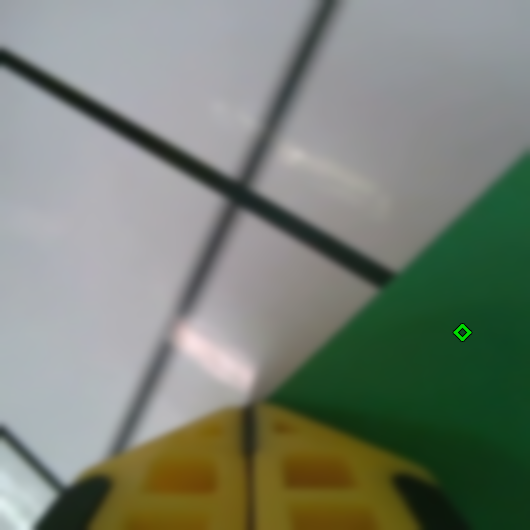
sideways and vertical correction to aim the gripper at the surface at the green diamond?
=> Right 1.4 inches / up 1.2 inches
